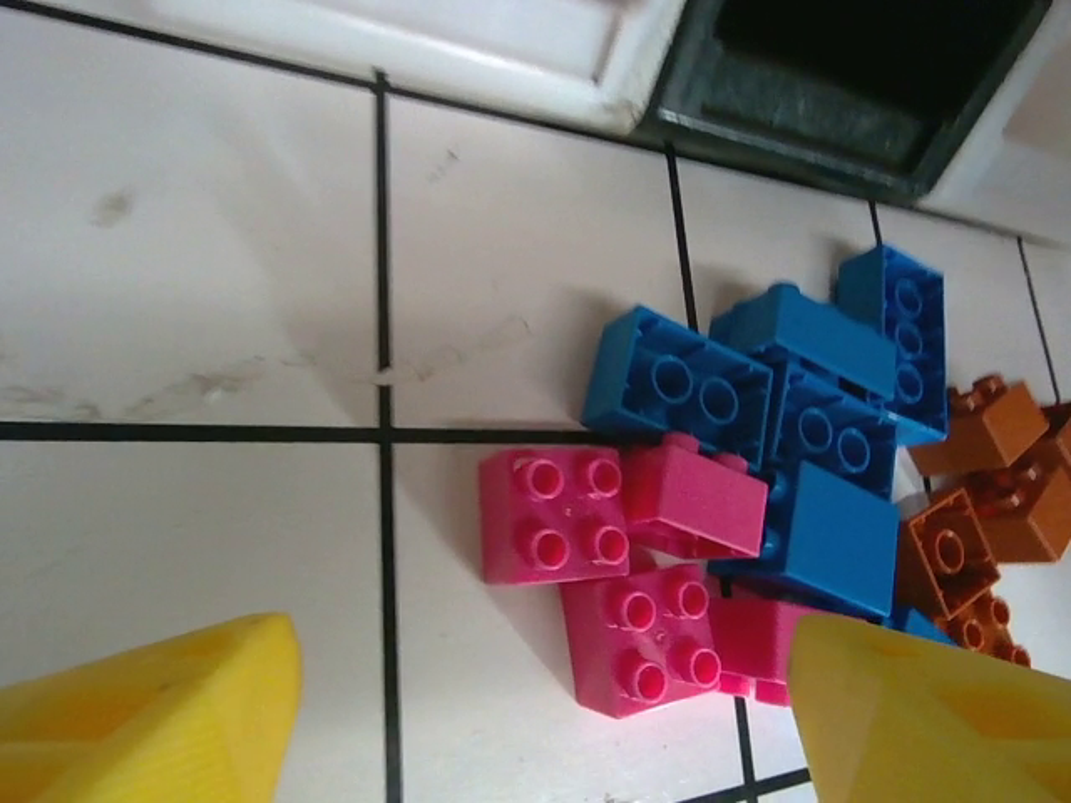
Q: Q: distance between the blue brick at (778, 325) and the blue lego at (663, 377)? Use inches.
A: Roughly 1.4 in in a straight line.
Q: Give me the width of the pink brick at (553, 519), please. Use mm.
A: Looks like 34 mm.
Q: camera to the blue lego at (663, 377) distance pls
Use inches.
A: It's roughly 7.2 in from the lens.
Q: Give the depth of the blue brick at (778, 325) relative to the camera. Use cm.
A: It's about 18.6 cm away.
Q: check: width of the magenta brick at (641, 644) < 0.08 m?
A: Yes
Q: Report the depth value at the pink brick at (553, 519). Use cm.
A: 15.7 cm, roughly.
